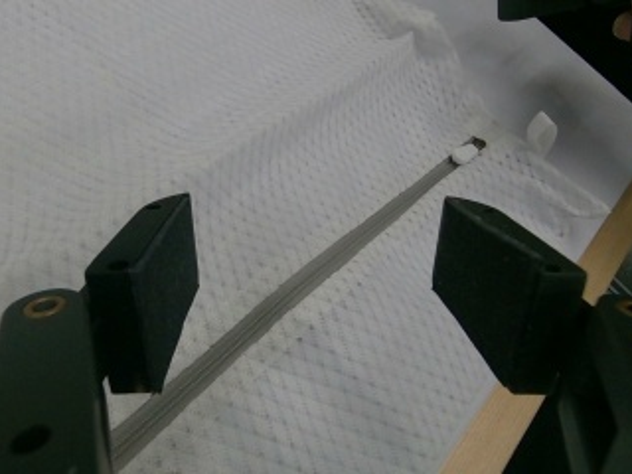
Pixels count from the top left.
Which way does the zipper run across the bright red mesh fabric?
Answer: Diagonally, but the mesh is white, not red
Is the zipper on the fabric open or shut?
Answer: The zipper looks shut along its visible length.
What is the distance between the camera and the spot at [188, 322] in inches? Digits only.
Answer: 7
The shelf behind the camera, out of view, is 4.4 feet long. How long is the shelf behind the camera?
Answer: The shelf behind the camera is 4.4 feet long.
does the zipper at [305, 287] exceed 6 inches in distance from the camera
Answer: Yes.
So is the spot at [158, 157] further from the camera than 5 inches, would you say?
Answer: Yes.
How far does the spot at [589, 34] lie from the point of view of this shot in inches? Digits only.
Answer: 16
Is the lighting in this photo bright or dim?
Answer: Fairly dim
